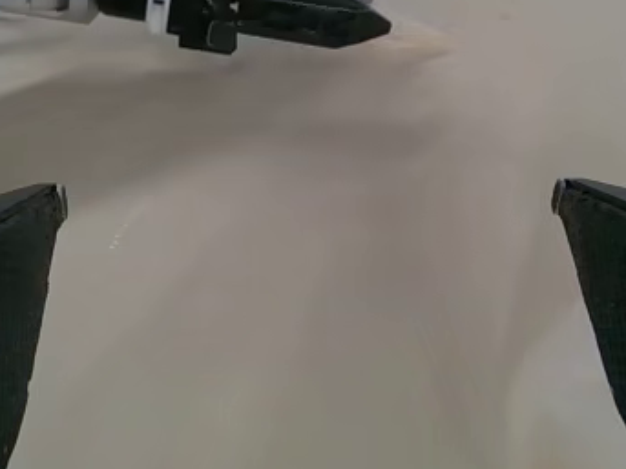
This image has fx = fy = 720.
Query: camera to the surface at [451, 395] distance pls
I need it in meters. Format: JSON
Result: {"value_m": 0.219}
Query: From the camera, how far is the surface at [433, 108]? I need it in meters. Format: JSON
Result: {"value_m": 0.363}
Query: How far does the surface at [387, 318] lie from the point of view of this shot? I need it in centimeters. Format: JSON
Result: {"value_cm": 24.3}
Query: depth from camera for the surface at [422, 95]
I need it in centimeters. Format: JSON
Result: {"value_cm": 37.3}
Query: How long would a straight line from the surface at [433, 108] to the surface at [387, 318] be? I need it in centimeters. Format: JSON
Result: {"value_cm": 15.6}
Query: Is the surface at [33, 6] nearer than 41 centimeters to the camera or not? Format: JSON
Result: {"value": true}
